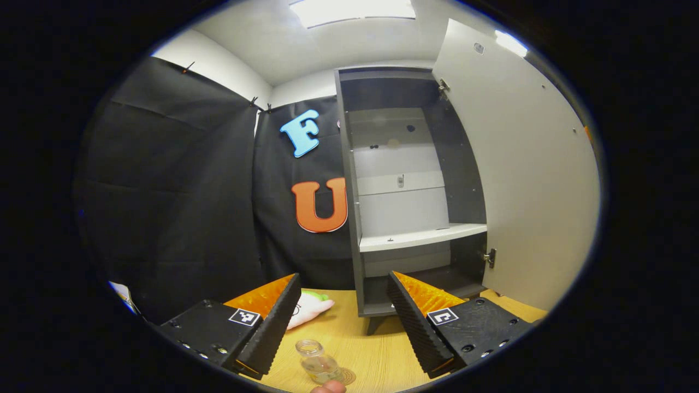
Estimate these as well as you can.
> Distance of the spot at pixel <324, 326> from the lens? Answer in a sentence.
The spot at pixel <324, 326> sits about 16.2 inches away.
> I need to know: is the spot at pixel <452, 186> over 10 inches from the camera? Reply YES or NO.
YES
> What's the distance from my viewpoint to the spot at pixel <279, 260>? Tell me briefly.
Around 31.1 inches.
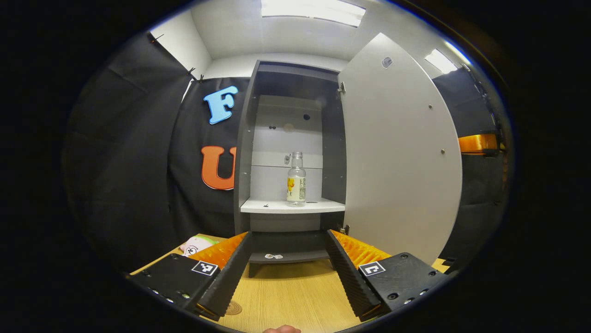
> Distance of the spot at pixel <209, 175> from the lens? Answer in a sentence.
The spot at pixel <209, 175> sits about 29.0 inches away.
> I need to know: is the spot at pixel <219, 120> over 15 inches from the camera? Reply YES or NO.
YES
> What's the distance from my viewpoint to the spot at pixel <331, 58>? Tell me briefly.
Around 50.5 inches.
